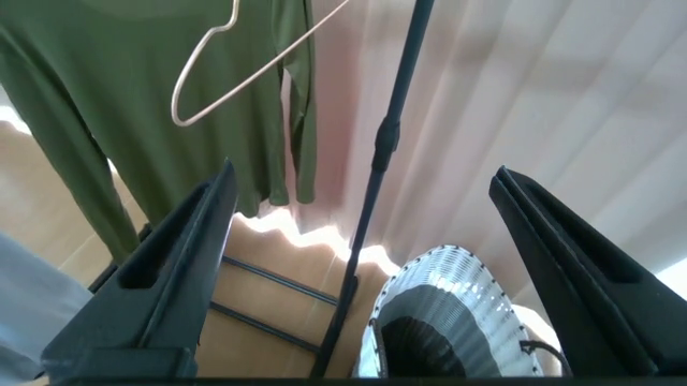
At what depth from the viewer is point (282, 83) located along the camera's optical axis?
0.746m

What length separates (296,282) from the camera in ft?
3.731

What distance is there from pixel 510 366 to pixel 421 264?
27.1cm

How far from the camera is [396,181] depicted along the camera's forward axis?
110.7 centimetres

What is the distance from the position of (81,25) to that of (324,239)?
3.034 feet

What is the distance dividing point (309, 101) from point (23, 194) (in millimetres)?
1186

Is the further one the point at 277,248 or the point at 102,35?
the point at 277,248

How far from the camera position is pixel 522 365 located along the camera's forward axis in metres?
0.684

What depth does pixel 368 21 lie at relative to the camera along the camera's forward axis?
0.725 metres

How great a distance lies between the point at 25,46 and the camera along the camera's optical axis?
0.440 m

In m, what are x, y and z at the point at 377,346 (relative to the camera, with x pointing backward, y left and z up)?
(-0.595, -0.061, -0.264)

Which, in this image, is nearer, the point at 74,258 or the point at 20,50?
the point at 20,50

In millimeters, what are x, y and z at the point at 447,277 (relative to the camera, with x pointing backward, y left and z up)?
(-875, -266, -211)

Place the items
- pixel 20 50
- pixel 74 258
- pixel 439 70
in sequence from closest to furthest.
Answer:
pixel 20 50 < pixel 439 70 < pixel 74 258

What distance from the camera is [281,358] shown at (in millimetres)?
1001

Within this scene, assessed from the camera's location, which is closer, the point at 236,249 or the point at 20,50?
the point at 20,50

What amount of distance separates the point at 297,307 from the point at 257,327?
0.135 meters

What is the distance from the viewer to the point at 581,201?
2.870 feet

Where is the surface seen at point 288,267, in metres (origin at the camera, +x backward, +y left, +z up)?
(-1.164, 0.178, -0.248)

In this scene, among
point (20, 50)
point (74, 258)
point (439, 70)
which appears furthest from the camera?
point (74, 258)

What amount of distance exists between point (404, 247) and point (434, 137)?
46.6 cm

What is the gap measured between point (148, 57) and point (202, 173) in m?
0.289

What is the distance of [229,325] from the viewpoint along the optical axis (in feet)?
3.397
